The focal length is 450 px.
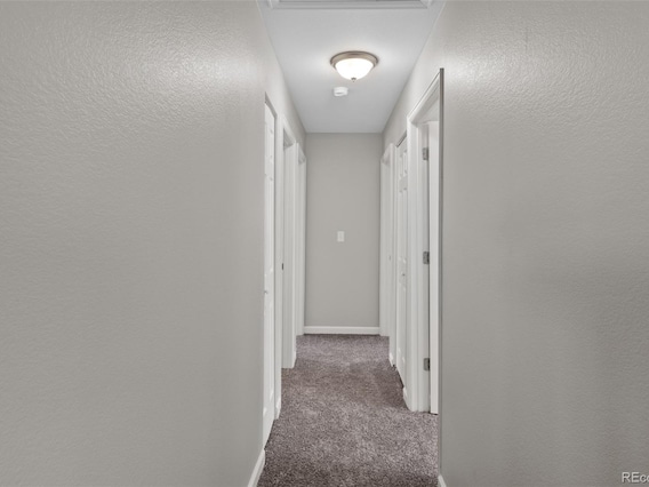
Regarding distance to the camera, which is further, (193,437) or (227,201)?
(227,201)

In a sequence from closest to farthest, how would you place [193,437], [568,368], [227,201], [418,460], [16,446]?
1. [16,446]
2. [568,368]
3. [193,437]
4. [227,201]
5. [418,460]

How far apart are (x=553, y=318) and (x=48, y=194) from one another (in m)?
1.09

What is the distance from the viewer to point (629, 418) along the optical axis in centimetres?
83

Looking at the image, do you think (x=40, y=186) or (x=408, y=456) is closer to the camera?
(x=40, y=186)

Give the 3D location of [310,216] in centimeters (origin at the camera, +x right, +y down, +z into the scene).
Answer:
(-17, -31, 519)

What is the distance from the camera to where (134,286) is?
3.11ft

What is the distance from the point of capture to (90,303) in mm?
790

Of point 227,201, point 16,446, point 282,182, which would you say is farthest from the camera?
point 282,182

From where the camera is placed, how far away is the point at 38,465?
672 mm

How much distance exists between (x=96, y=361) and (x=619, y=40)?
1136mm

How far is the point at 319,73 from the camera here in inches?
125

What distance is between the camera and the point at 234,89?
174cm

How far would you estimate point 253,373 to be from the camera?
214 cm

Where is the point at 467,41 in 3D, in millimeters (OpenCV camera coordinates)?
(567, -798, 1774)

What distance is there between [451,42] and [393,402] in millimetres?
2339

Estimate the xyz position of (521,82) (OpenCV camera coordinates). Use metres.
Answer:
(0.56, -0.46, 1.27)

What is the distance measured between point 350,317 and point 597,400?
433 cm

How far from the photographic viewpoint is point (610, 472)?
2.91 ft

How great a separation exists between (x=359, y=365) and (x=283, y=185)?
1741 mm

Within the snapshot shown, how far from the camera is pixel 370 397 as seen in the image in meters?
3.29

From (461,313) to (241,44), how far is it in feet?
4.72

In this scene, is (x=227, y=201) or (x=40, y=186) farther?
(x=227, y=201)
